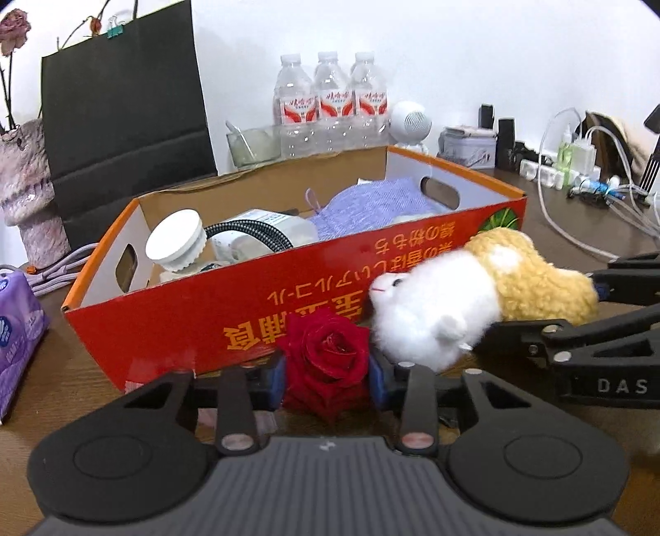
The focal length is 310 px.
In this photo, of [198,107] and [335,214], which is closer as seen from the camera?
[335,214]

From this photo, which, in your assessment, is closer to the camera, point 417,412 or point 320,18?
point 417,412

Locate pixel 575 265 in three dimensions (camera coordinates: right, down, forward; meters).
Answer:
(0.251, -0.011, 0.240)

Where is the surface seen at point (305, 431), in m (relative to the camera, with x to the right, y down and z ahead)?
(-0.011, 0.078, 0.142)

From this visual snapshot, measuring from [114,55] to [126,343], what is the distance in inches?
15.57

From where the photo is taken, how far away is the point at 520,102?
57.3 centimetres

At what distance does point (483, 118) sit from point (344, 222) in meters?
0.532

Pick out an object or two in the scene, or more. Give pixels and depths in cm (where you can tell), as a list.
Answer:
- red cardboard box (206, 313): 15.0 cm
- cable (264, 237)
- table (83, 391): 15.9 cm
- red rose (325, 351): 13.0 cm
- purple cloth (366, 203): 29.6 cm
- white-capped bottle (177, 243): 16.4 cm

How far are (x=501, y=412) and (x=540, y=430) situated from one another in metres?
0.013

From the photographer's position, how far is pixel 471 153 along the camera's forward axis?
528mm

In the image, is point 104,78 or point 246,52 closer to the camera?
point 104,78

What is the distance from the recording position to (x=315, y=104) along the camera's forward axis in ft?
1.435

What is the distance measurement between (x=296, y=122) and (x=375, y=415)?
0.431 metres

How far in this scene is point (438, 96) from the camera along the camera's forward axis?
52.8cm

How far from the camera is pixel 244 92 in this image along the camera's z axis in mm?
435

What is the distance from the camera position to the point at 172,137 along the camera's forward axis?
1.116 ft

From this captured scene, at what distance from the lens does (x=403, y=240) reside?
0.173 metres

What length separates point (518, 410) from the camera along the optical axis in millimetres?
63
